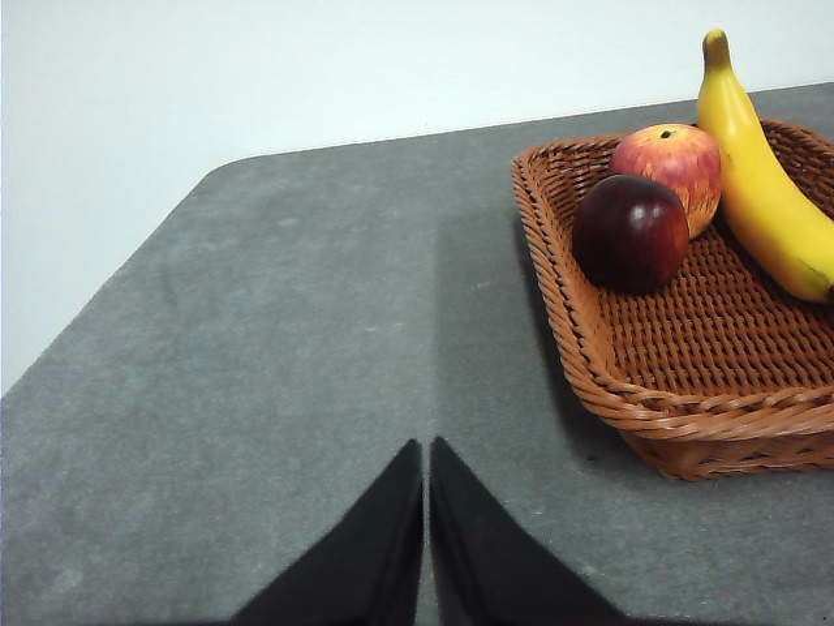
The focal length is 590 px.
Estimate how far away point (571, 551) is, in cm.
23.2
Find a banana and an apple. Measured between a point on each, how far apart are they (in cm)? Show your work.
Banana: at (756, 183), depth ≈ 35.5 cm
Apple: at (671, 162), depth ≈ 35.3 cm
Gap across the image ≈ 5.3 cm
Depth gap = 35.5 − 35.3 = 0.2 cm
Total distance = √(gap across the image² + depth gap²) = √(5.3² + 0.2²) = 5.3 cm
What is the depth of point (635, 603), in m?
0.212
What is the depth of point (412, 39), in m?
0.651
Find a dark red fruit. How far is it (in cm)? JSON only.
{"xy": [632, 234], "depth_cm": 32.0}
